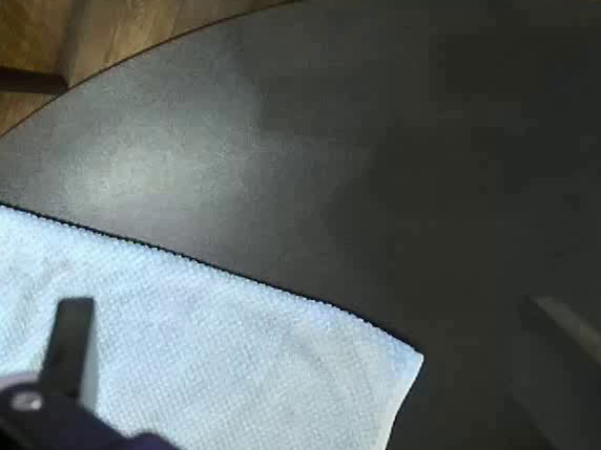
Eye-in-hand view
Operator: Tell me the distance from the viewpoint to the surface at <287, 20>.
Robot: Close to 52.9 centimetres.
Operator: Is the towel at <139, 327> more than 41 centimetres from where the picture was taken? Return a boolean.
Robot: True
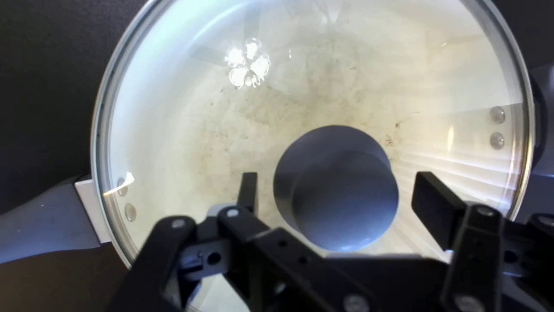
Operator: Tell me the distance from the viewpoint to the lid knob at <344, 202>.
Robot: Close to 15.4 centimetres.
Operator: Is the surface at <301, 53> more than 12 centimetres from where the picture was taken? Return a boolean.
Robot: True
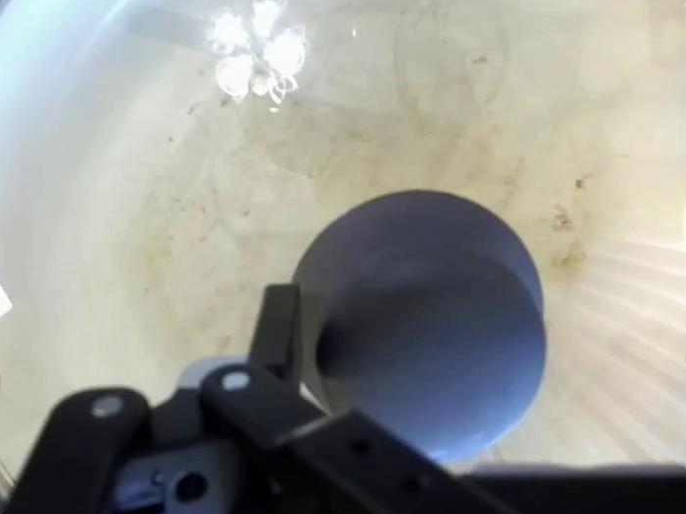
Operator: Tell me the distance from the viewpoint to the surface at <598, 116>.
Robot: Close to 26.1 centimetres.
Operator: Is the surface at <142, 93> more than 10 centimetres from where the picture was taken? Return a boolean.
Robot: True
